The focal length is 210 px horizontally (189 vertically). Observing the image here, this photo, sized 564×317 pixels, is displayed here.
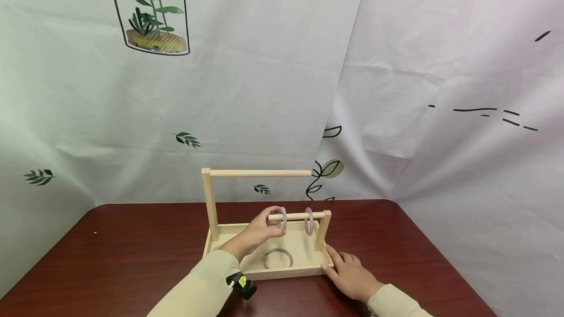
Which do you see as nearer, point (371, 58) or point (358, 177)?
point (371, 58)

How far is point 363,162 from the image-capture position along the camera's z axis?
0.673 meters

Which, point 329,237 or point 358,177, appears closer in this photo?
point 329,237

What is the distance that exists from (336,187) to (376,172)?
139mm

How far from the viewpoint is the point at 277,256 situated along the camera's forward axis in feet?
1.714

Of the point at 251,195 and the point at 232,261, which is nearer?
the point at 232,261

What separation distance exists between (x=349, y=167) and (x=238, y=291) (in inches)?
19.23

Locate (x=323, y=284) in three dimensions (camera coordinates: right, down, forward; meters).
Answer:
(0.093, 0.314, 0.465)

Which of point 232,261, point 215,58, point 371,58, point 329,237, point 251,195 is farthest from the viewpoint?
point 251,195

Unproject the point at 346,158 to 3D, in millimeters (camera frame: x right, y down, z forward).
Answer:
(207, -1, 666)

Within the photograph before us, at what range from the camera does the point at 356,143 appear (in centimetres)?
63.9

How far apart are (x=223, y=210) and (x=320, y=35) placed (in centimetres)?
64.8

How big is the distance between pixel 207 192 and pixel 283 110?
0.280 metres

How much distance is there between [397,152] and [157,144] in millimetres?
660

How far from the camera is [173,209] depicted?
0.648 m

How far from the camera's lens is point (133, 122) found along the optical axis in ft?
1.627

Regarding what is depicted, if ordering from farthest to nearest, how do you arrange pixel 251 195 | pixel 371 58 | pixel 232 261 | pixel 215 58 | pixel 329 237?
1. pixel 251 195
2. pixel 329 237
3. pixel 371 58
4. pixel 215 58
5. pixel 232 261

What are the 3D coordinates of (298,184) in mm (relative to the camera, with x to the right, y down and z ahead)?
(55, 98, 693)

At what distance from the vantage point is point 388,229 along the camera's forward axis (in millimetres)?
640

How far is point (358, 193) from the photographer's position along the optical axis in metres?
0.738

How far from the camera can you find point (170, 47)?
0.412m

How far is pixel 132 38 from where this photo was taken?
1.296 ft

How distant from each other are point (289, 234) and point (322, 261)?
114 millimetres
